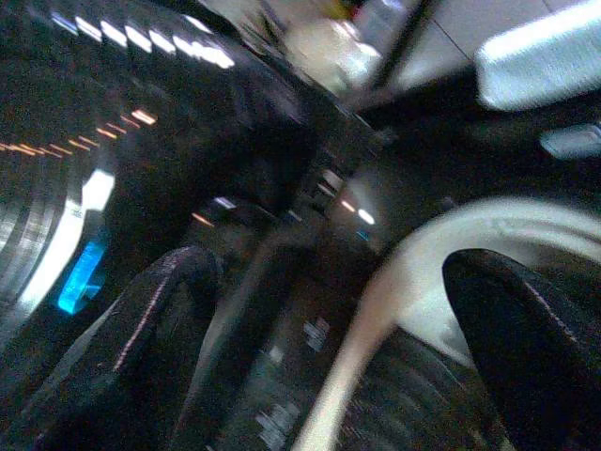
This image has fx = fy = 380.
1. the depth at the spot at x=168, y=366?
73 millimeters.
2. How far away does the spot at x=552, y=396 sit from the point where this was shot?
64 millimeters.
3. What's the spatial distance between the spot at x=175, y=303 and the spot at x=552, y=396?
69 millimeters.
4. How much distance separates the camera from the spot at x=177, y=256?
84 millimeters.
